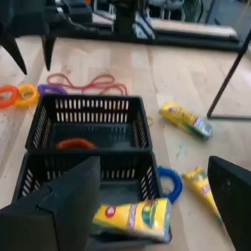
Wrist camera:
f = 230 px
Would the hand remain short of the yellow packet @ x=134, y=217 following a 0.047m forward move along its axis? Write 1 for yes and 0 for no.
1

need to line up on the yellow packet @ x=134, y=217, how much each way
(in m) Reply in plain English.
Shift 0.008m left and 0.106m down.

